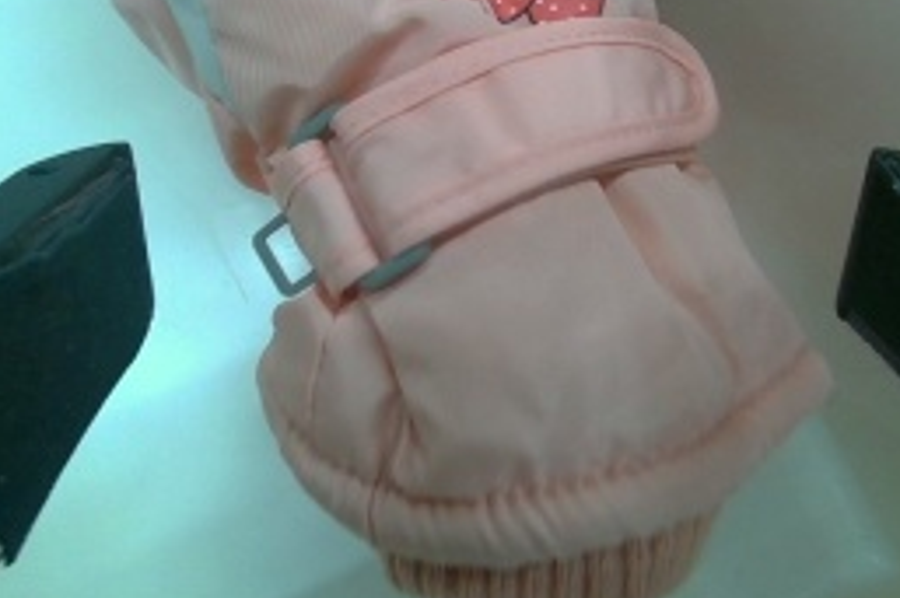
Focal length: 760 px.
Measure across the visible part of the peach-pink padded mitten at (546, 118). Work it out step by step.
True size ≈ 7.2 cm
Edge pixels: (287, 221), (697, 59)
Apparent size = √((697 − 287)² + (221 − 59)²) = 441 px
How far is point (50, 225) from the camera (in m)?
0.075
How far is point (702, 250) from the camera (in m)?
0.116
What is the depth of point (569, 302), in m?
0.103
